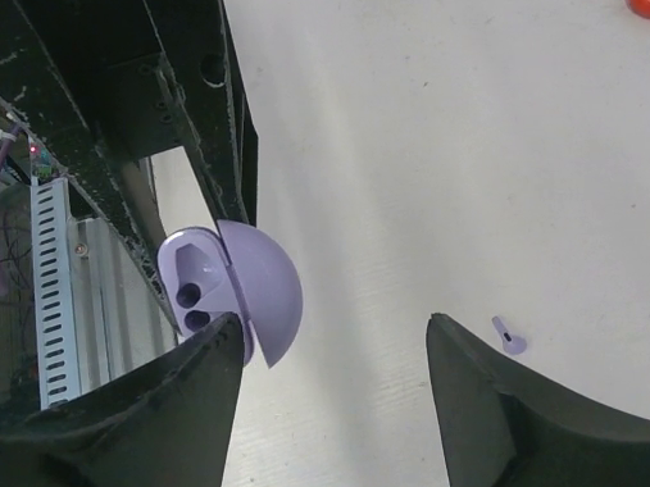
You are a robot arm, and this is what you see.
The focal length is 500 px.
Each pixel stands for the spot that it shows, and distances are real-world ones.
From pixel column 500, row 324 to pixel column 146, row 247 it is 30.2 centimetres.
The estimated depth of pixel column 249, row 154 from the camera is 20.7 centimetres.
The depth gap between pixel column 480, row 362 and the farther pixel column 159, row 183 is 38.0 centimetres.
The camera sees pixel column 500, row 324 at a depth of 38.4 centimetres.
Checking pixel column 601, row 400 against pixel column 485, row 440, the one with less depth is pixel column 485, row 440.
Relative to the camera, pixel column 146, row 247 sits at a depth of 16.2 centimetres.
